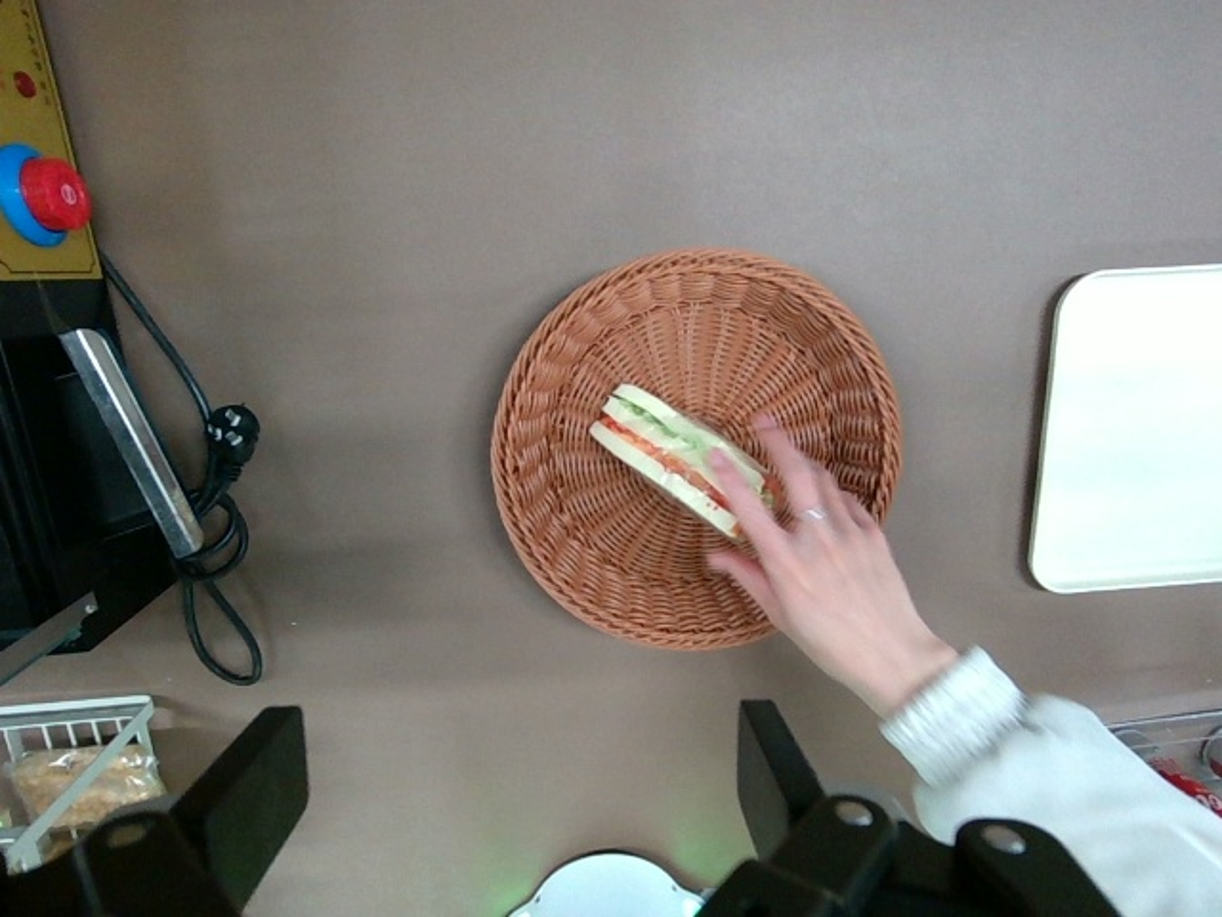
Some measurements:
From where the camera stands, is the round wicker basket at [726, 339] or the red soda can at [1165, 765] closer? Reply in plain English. The closer one is the round wicker basket.
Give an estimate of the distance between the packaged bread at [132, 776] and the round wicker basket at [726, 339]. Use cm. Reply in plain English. I'd say 58.2 cm.
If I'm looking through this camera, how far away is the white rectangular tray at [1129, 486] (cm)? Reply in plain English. It's about 61.0 cm away.
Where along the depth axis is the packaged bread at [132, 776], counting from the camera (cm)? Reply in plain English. Somewhere near 58.9 cm.
